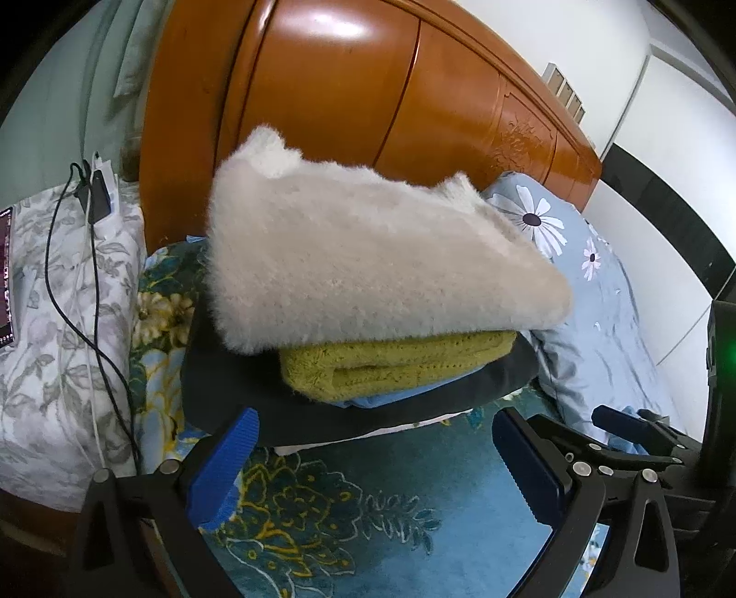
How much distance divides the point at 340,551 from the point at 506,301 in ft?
1.111

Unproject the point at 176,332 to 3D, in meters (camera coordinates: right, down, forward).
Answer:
(-0.269, 0.017, 0.322)

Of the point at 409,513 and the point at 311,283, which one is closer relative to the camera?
the point at 311,283

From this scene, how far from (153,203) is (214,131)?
0.554 ft

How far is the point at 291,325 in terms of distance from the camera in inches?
5.76

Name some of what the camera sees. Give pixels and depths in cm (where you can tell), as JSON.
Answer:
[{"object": "olive knit sweater", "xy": [396, 364], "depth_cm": 24.6}, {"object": "dark garment", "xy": [230, 382], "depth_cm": 23.4}, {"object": "teal floral bedspread", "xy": [359, 520], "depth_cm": 29.8}, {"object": "wooden headboard", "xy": [350, 106], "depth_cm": 41.5}, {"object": "fluffy cream sweater", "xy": [368, 262], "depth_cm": 17.0}, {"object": "light blue garment", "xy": [382, 399]}]

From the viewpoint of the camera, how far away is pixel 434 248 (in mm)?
203

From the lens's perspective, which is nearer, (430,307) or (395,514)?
(430,307)

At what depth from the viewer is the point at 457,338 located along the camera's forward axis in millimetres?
276

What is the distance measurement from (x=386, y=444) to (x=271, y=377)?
22.3 centimetres

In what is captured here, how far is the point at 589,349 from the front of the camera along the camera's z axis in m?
0.626

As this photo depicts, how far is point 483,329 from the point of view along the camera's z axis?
0.219 m

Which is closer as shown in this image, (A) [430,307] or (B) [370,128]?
(A) [430,307]

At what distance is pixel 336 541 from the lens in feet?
0.884

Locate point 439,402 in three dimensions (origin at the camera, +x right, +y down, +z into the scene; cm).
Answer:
(8.7, 10.6, 34.7)

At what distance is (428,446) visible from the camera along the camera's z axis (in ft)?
1.345

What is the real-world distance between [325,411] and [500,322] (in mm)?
188

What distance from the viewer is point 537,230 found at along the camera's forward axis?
528 millimetres
